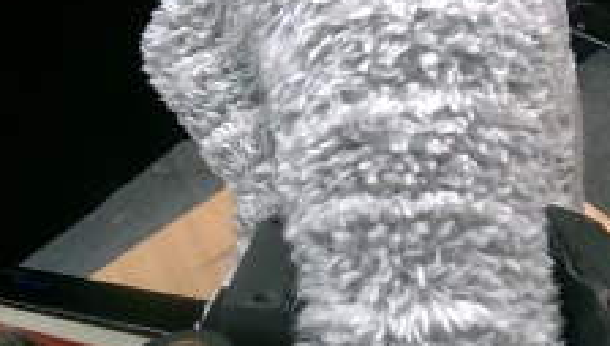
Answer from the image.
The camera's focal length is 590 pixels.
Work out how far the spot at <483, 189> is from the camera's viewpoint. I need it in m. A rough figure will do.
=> 0.08 meters or so.
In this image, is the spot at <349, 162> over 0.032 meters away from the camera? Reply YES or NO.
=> YES.
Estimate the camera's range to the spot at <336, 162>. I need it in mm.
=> About 79 millimeters.
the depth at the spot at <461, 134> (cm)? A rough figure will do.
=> 8 centimeters or so.
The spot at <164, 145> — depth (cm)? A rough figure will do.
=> Estimated at 141 centimeters.
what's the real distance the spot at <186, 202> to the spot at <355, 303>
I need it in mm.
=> Just about 1309 millimeters.
